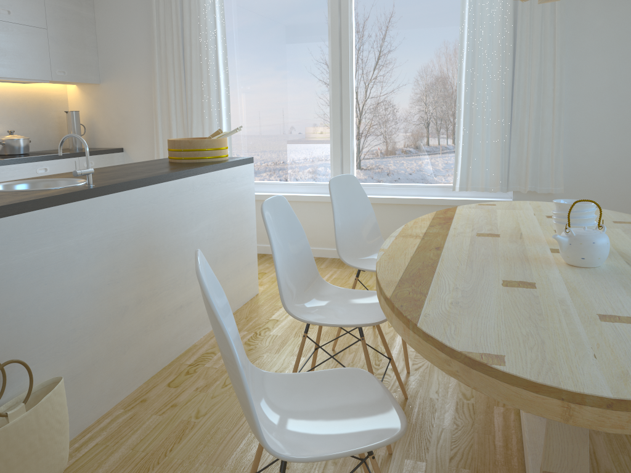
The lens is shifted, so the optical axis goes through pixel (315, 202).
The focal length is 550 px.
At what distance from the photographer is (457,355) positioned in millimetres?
1144

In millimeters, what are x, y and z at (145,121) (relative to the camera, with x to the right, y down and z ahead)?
(-1572, -745, 5049)

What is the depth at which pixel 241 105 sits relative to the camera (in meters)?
4.83

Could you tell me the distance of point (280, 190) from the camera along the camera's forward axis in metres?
4.81

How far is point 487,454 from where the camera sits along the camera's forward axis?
77.3 inches

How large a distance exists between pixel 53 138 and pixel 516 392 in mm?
5056

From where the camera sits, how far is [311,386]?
60.9 inches

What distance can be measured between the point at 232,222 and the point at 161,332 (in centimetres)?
90

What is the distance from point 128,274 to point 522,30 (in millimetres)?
3161

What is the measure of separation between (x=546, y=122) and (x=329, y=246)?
1.97 meters

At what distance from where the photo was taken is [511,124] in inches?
159

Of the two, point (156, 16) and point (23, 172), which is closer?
point (23, 172)

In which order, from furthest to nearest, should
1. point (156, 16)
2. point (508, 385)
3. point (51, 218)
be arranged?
point (156, 16) > point (51, 218) > point (508, 385)

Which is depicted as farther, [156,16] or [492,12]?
[156,16]

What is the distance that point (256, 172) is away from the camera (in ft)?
16.1

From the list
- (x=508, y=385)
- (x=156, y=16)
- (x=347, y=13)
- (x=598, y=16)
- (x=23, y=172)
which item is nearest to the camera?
(x=508, y=385)

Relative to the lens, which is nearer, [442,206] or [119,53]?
[442,206]

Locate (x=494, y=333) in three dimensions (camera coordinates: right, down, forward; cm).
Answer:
(40, 30, 122)

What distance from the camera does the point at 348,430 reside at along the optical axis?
134 centimetres

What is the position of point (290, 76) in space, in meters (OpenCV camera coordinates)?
(-0.21, -1.07, 4.65)

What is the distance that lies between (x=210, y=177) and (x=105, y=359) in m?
1.18

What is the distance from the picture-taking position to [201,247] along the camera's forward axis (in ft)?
9.91

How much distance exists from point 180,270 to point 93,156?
245cm
